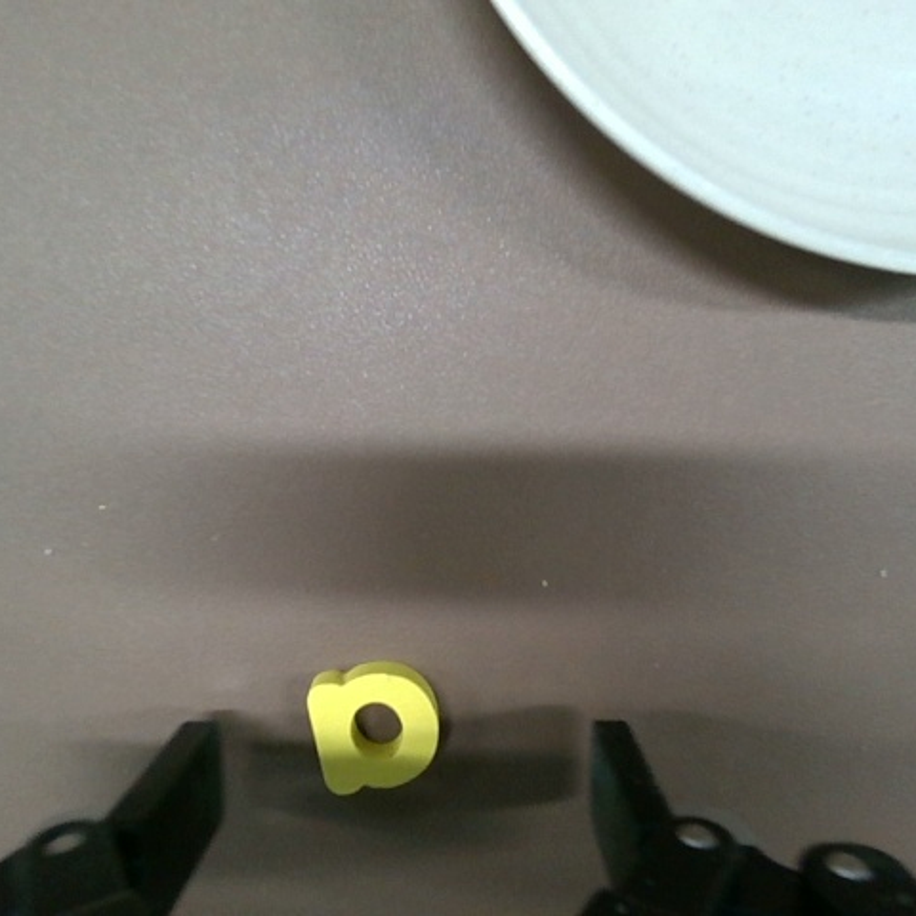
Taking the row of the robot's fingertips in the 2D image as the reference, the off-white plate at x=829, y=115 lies above it.
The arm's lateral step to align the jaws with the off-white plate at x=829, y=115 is 8 centimetres right.
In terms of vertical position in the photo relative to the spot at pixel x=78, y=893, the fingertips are further up.
